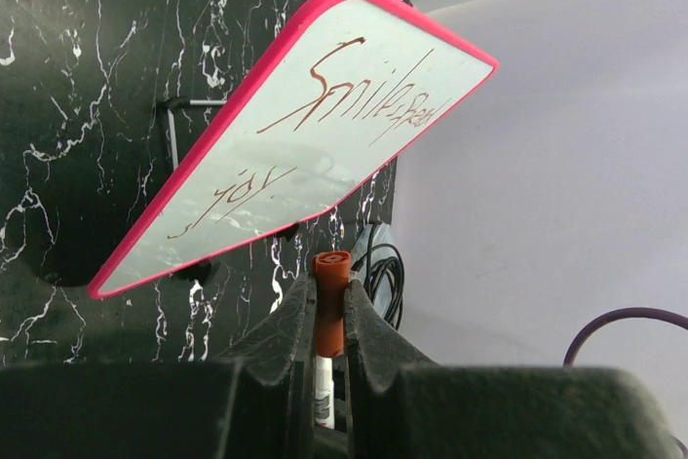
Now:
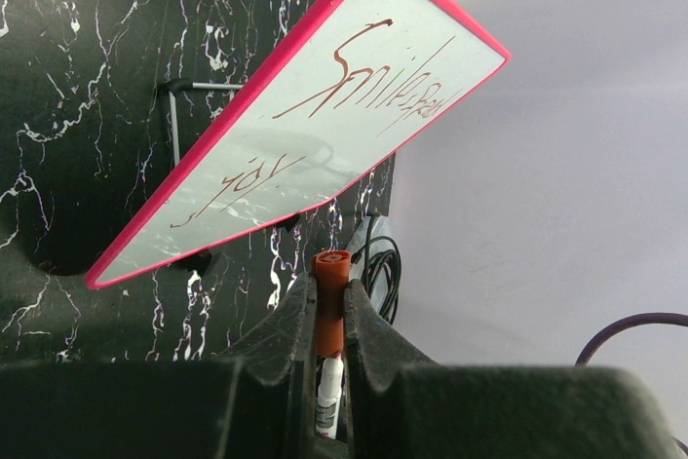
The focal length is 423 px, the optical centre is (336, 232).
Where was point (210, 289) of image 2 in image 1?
[212, 298]
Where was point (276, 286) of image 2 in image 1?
[278, 295]
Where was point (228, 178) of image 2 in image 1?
[221, 190]
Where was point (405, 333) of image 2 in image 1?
[407, 336]
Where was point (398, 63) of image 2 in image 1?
[378, 77]
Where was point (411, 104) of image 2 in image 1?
[400, 114]
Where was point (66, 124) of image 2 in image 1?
[70, 143]
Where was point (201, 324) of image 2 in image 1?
[203, 332]
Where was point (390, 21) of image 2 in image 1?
[362, 39]
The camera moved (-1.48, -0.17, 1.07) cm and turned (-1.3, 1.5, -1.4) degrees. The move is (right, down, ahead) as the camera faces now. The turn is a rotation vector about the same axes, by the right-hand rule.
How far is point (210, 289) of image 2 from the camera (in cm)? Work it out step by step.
Same point in image 1: (212, 298)
Lens distortion: small
With the camera's turn undone = (212, 298) rotated by (1.3, -1.5, 1.4) degrees = (199, 286)
Parallax in x = 199 − 210 = -11 px
Pixels from centre = 199 − 336 = -137 px
Depth = (focal length × move right − pixels from centre × move ahead) / parallax = (423 × (-1.48) − (-137) × 1.07) / (-11) = (-626.04 − (-146.59)) / (-11) = -479.45 / (-11) = 43.6 cm
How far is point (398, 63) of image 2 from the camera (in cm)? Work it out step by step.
Same point in image 1: (378, 77)
Lens distortion: small
With the camera's turn undone = (378, 77) rotated by (1.3, -1.5, 1.4) degrees = (371, 67)
Parallax in x = 371 − 398 = -27 px
Pixels from centre = 371 − 336 = 35 px
Depth = (focal length × move right − pixels from centre × move ahead) / parallax = (423 × (-1.48) − 35 × 1.07) / (-27) = (-626.04 − 37.45) / (-27) = -663.49 / (-27) = 24.6 cm
